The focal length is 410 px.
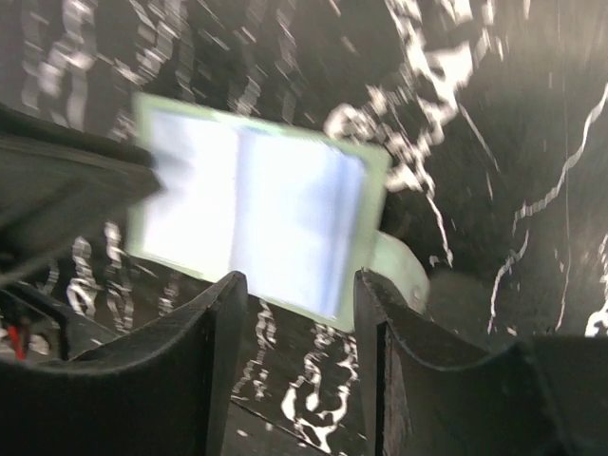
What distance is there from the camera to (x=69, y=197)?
19.4 cm

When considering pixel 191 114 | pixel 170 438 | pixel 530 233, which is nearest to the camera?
pixel 170 438

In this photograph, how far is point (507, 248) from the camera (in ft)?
0.600

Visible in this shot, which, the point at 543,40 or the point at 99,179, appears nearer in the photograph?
the point at 543,40

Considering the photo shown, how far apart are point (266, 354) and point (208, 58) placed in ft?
0.597

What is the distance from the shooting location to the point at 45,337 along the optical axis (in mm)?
379

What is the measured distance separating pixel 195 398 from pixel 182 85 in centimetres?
19.5

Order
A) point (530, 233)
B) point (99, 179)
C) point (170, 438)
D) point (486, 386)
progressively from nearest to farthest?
point (486, 386) → point (170, 438) → point (530, 233) → point (99, 179)

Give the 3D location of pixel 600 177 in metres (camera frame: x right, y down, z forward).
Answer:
(0.119, -0.020, 0.159)

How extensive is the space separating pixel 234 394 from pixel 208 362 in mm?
215

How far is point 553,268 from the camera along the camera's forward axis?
0.176 meters

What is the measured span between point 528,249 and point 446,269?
0.037 metres

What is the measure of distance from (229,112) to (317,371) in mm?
162

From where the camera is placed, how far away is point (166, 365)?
73 mm

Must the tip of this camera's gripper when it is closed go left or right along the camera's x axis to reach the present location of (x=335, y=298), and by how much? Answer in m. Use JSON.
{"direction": "right", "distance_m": 0.020}

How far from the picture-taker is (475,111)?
0.569ft

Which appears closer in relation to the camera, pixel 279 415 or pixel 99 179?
pixel 99 179

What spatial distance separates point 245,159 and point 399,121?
0.273 ft

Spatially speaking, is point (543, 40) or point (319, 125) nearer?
point (543, 40)

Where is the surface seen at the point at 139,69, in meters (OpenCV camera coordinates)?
(-0.098, -0.094, 0.249)

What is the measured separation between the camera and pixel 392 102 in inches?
7.41

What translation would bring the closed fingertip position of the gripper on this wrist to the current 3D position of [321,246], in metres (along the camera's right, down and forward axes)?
(0.012, -0.009, 0.066)

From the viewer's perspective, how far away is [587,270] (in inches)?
6.71

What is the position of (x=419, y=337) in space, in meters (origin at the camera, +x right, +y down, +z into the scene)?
(0.023, 0.022, 0.082)

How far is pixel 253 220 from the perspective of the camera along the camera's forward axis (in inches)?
9.10

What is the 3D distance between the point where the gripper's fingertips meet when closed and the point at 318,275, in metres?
0.073

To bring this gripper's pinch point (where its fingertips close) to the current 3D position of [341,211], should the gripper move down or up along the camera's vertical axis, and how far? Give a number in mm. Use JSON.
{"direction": "up", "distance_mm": 27}
